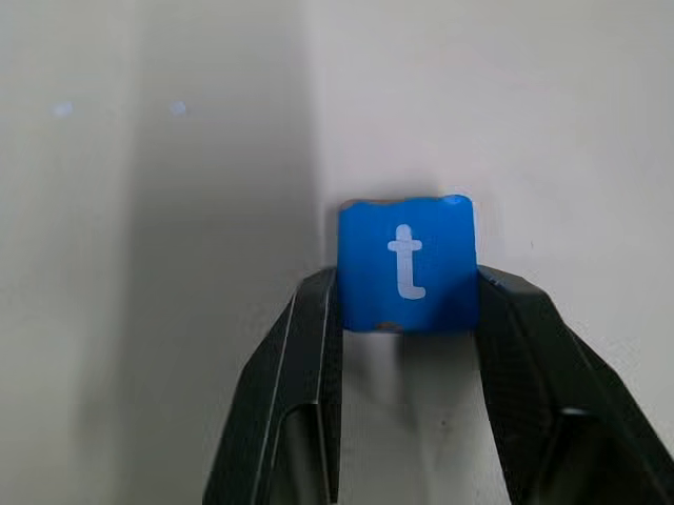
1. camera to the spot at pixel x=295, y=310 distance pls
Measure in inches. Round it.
about 3 inches
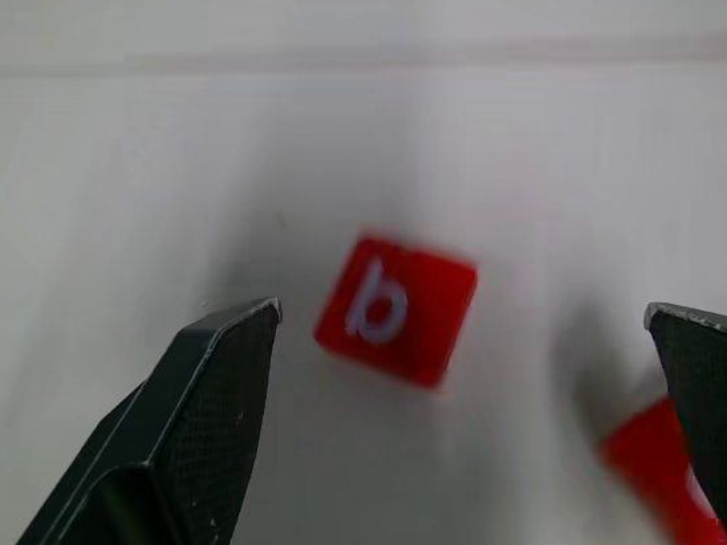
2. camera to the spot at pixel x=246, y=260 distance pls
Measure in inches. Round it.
about 6 inches
